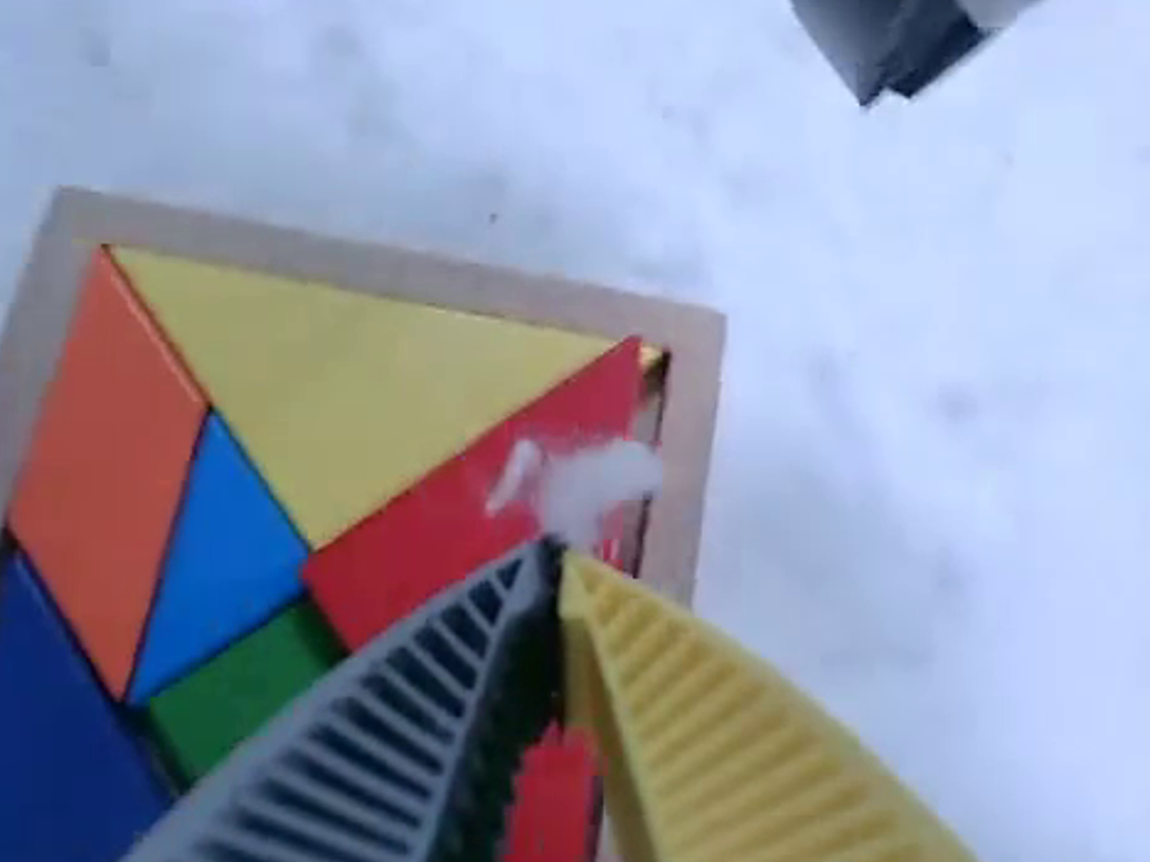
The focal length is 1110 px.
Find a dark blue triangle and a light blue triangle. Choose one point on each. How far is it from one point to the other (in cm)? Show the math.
Dark blue triangle: pixel (20, 764), depth: about 16.2 cm
Light blue triangle: pixel (217, 557), depth: about 17.4 cm
Gap in the image plane: about 3.7 cm
Depth gap = 17.4 - 16.2 = 1.2 cm
Distance = sqrt(gap in the image plane^2 + depth gap^2) = sqrt(3.7^2 + 1.2^2) = 3.9 cm
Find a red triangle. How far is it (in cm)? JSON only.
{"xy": [454, 533], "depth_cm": 18.0}
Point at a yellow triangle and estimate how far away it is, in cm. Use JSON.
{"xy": [365, 385], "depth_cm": 18.7}
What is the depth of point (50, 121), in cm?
20.6
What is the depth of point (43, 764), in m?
0.163
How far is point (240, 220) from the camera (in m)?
0.195
